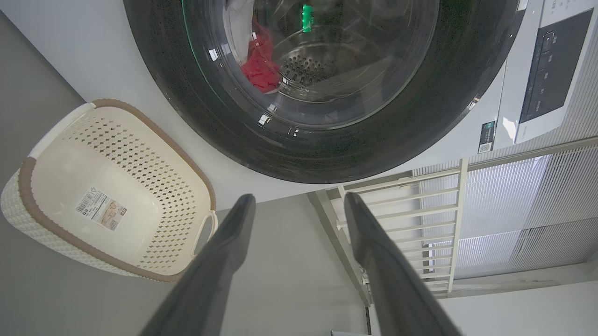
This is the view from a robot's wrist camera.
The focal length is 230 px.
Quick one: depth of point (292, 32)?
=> 39.9 centimeters
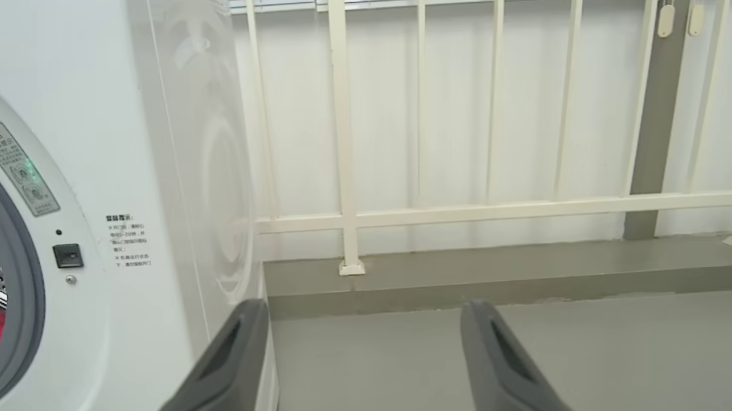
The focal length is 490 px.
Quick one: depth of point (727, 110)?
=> 127.2 centimeters
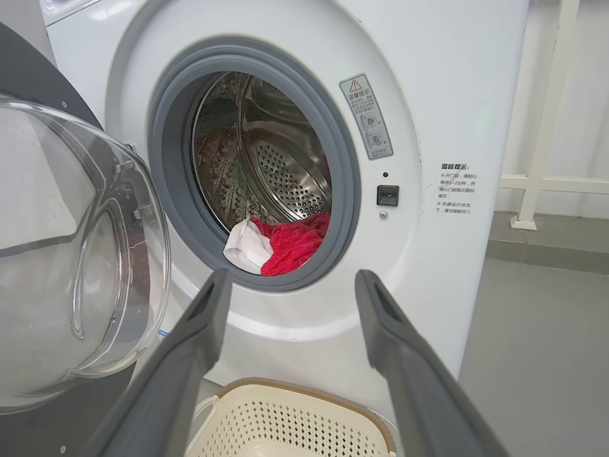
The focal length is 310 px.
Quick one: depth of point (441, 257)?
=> 31.7 centimeters
